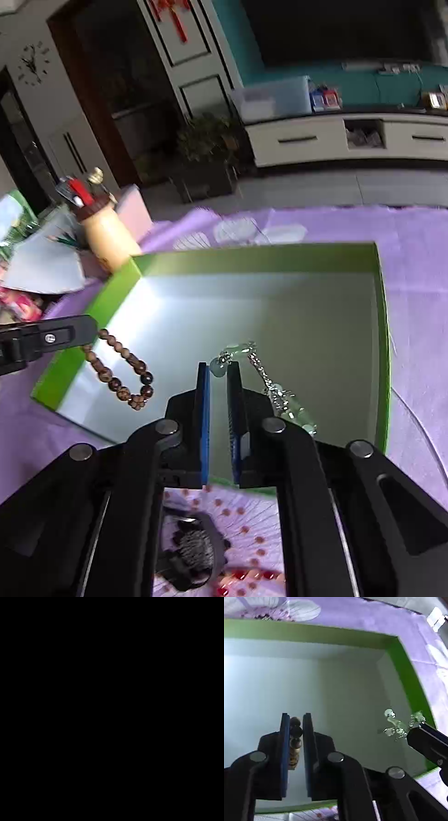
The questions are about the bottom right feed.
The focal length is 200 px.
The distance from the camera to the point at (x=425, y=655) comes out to 43.6 cm.
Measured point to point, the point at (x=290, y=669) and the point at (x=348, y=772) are 22.3 cm apart.
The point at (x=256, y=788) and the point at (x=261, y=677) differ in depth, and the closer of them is the point at (x=256, y=788).
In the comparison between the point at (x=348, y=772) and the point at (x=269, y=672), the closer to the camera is the point at (x=348, y=772).
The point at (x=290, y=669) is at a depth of 27.3 cm.
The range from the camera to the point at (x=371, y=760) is 26.3 cm.
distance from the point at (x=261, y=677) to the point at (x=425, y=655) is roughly 38.1 cm
